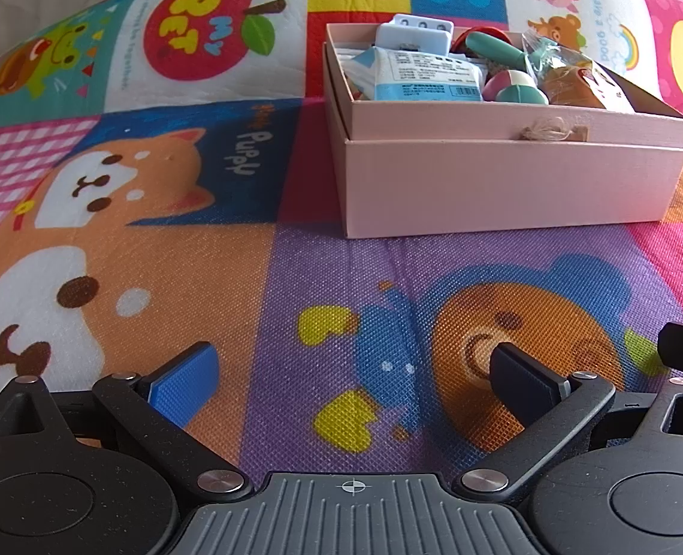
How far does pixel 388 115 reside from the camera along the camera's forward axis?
0.563 ft

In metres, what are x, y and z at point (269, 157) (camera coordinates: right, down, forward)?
(-0.047, -0.077, 0.280)

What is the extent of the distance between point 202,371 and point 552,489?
10.5 cm

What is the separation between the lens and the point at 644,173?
19.7 cm

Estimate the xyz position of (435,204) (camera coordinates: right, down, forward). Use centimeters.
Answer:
(4.3, -3.3, 20.0)

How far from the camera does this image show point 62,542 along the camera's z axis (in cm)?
4.5

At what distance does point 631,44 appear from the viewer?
36.8 cm

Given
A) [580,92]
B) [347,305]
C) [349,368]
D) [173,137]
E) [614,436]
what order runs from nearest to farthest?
1. [614,436]
2. [349,368]
3. [347,305]
4. [580,92]
5. [173,137]

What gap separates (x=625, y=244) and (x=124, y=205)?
0.284 meters

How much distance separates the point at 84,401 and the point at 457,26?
1.375 ft

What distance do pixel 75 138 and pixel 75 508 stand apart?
0.382 metres

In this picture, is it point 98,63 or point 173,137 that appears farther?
point 98,63

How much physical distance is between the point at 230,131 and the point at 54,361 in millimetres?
216

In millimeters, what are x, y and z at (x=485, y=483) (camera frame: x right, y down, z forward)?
(23, 33, 63)

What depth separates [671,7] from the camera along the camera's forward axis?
36.2 centimetres

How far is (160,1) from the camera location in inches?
14.67

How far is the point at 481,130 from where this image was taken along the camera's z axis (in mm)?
178

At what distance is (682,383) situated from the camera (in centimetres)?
8.0

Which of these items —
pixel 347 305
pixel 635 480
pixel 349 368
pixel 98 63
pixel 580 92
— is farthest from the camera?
pixel 98 63

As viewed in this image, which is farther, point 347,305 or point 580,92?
point 580,92

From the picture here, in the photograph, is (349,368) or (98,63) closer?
(349,368)

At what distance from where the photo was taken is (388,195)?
0.194m

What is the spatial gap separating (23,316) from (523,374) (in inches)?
8.09
